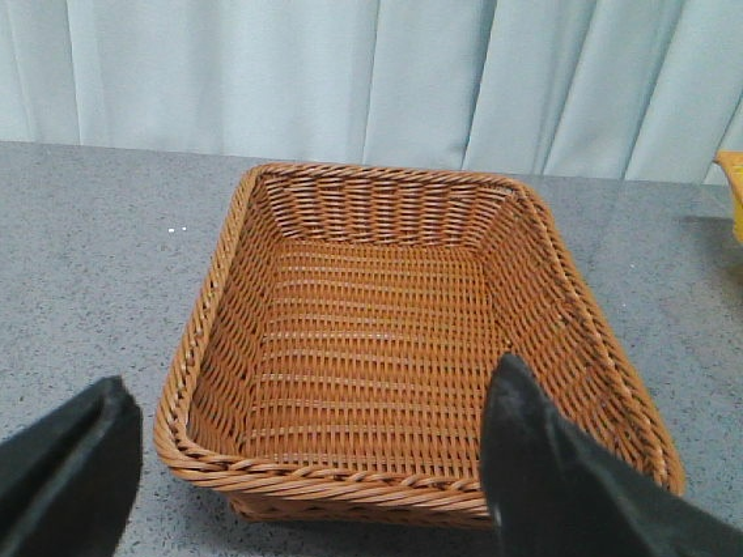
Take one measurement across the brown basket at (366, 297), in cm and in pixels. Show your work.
Real size ≈ 24.3 cm
Opposite edges: (182, 339), (623, 353)
Size in the image = √((623 − 182)² + (353 − 339)²) = 441 px
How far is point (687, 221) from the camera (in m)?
0.66
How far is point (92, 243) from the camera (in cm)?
54.4
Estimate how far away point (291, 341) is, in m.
0.43
